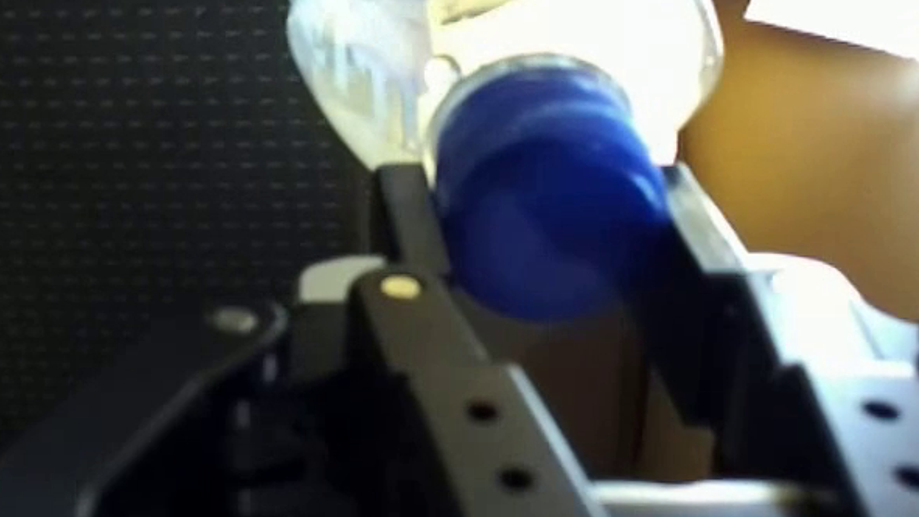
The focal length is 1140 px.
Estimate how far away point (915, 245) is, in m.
0.345
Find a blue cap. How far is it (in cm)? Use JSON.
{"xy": [549, 182], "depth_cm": 15.7}
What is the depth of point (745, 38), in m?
0.414
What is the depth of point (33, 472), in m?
0.096
